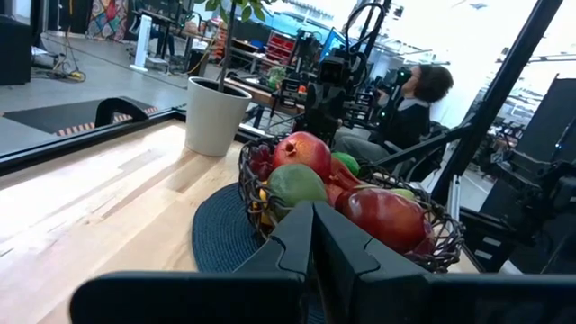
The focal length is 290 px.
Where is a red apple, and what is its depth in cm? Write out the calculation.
Position in the image: (301, 149)
Endpoints: (276, 147), (330, 159)
Size in pixels = √((330 − 276)² + (159 − 147)²) = 55 px
Actual size ≈ 7.4 cm
Depth = focal length × actual size ÷ size in pixels = 290 × 7.4 ÷ 55 = 39.0 cm
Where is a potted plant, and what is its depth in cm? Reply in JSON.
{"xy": [219, 102], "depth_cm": 56.8}
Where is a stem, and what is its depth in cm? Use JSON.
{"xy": [229, 40], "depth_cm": 57.8}
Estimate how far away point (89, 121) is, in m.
2.596
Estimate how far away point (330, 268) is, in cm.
7.8
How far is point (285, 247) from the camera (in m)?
0.068
